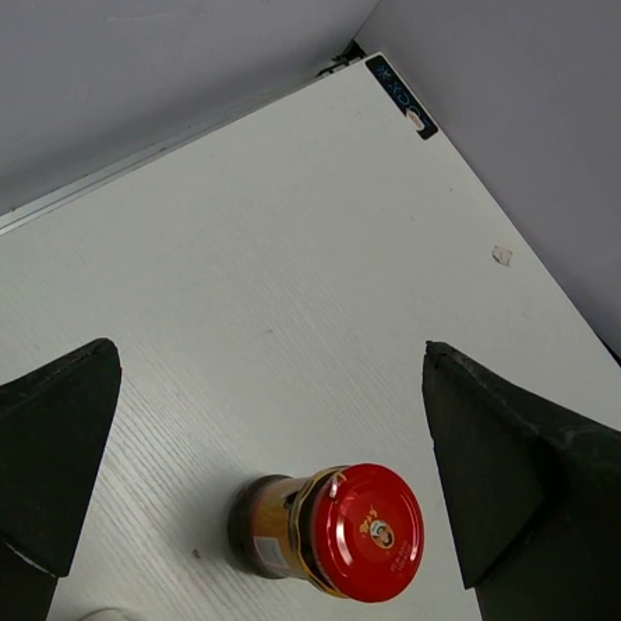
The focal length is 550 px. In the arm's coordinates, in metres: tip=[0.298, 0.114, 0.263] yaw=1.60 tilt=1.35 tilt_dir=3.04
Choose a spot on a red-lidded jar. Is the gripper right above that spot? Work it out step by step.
Red-lidded jar: pixel (341, 529)
Going straight down, the gripper lands at: (91, 460)
Gap right in the picture ≈ 0.098 m
Gap up in the picture ≈ -0.042 m
Picture right, in the arm's axes = (cos(yaw), sin(yaw)) = (cos(1.60), sin(1.60)) = (-0.029, 1.000)
Picture up, in the arm's axes = (-sin(yaw), cos(yaw)) = (-1.000, -0.029)
Move = gap right · picture right + gap up · picture up = 0.098 · (-0.029, 1.000) + (-0.042) · (-1.000, -0.029) = (0.039, 0.099) m
Goal = tip + move = (0.298, 0.114) + (0.039, 0.099) = (0.337, 0.213) m
Length of the move = √(0.039² + 0.099²) = 0.106 m
Lined up (within 0.02 m)? 0.106 ≥ 0.02, so no
